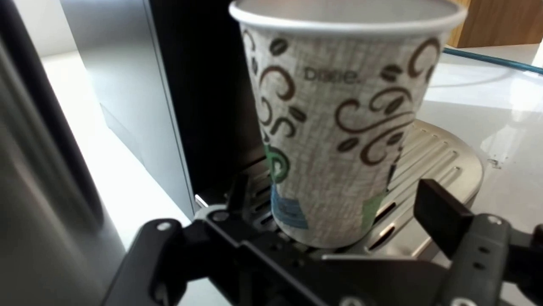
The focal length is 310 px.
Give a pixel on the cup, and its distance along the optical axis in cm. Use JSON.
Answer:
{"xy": [339, 127], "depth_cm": 11.5}

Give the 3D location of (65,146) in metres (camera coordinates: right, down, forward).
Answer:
(-0.096, -0.004, 0.143)

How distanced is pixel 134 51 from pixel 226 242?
0.430 ft

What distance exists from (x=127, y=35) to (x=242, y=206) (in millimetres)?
121

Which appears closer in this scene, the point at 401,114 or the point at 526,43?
the point at 401,114

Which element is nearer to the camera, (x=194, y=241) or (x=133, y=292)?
(x=133, y=292)

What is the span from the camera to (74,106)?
1.346ft

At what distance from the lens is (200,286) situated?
0.630ft

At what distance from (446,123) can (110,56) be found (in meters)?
0.342

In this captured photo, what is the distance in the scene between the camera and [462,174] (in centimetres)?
21.5

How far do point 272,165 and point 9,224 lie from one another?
0.367ft

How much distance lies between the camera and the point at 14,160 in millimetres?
123

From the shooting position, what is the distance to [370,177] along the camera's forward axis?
5.31 inches

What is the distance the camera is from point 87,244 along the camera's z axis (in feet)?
0.534

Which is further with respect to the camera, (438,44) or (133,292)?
(438,44)

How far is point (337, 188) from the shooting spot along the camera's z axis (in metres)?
0.136

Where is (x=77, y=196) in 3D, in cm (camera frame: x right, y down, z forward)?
(-9.7, 2.1, 15.3)

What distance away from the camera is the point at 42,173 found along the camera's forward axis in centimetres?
13.4
